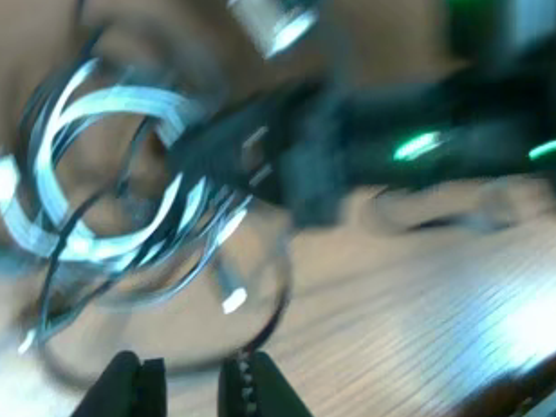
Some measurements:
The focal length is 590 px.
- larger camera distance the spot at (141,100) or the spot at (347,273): spot at (347,273)
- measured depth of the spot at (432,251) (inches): 19.3
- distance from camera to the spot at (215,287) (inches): 14.7
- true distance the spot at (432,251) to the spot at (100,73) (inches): 11.6
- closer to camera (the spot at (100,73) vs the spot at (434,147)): spot at (434,147)
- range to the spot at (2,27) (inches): 12.5
